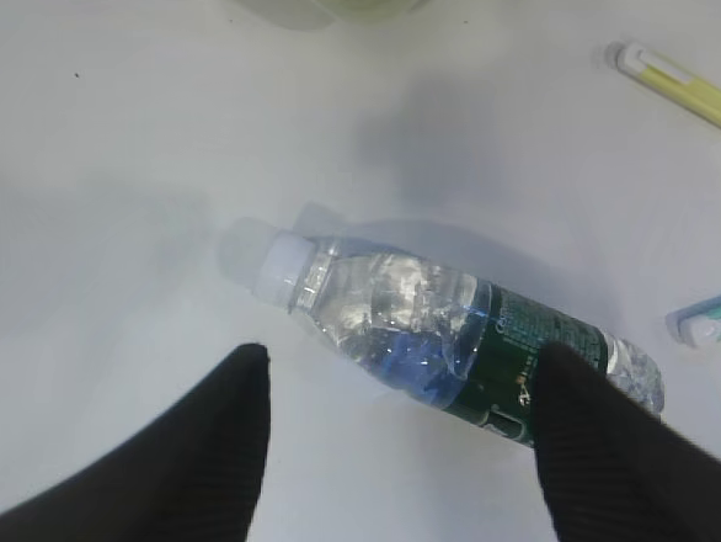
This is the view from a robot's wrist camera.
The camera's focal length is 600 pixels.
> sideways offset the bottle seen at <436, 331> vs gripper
0.6 inches to the right
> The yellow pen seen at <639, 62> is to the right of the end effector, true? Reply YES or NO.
YES
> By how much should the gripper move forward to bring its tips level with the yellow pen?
9.0 inches
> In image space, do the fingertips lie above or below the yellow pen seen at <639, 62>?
below
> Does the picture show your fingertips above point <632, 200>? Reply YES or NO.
NO
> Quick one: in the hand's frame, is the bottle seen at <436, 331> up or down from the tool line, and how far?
2.2 inches down
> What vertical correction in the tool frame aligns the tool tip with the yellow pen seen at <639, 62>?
1.5 inches up
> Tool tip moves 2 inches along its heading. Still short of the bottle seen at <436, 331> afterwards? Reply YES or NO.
YES
